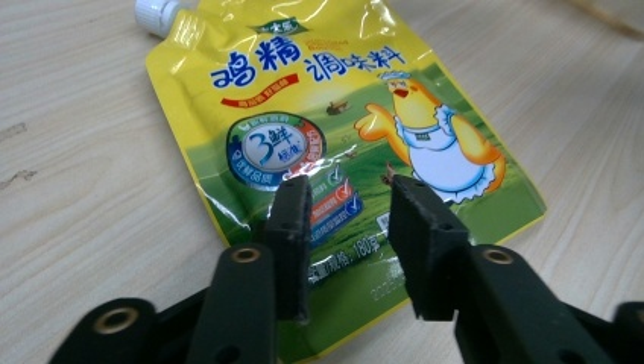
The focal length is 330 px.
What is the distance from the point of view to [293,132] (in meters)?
0.14

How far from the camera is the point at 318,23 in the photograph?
199 mm

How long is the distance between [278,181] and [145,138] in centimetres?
7.4

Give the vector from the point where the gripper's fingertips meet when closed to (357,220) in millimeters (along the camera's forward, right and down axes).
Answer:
(13, 4, 7)

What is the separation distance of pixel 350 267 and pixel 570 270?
0.363 feet

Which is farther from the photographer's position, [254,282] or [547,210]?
[547,210]

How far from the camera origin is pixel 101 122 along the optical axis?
0.16 m

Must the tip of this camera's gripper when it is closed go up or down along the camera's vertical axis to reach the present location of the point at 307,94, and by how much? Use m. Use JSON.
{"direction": "up", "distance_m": 0.049}

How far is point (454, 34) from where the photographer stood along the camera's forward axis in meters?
0.24

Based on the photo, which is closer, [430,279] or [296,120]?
[430,279]

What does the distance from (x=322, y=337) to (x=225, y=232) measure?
0.175 ft

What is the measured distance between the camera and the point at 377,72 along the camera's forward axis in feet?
0.57

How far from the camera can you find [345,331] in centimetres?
11.5

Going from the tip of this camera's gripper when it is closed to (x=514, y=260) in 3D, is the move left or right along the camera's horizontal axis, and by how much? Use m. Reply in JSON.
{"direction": "right", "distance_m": 0.031}

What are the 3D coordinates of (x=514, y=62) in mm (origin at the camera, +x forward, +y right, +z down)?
(230, 135, -84)

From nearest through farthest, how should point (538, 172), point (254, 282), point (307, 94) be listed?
point (254, 282) < point (307, 94) < point (538, 172)

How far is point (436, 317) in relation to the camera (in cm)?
7.8

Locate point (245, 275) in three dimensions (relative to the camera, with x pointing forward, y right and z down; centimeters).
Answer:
(6.3, -1.5, 1.8)

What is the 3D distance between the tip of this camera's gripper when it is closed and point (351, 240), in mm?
17

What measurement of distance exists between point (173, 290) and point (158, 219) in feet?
0.10

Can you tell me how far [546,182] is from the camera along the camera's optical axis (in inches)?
7.00

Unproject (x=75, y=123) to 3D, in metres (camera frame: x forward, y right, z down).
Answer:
(0.154, -0.117, -0.028)

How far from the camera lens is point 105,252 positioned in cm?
12.8

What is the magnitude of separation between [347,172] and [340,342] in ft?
0.21

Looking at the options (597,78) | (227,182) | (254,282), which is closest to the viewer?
(254,282)

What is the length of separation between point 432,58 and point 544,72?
0.10 metres

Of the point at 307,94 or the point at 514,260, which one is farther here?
the point at 307,94
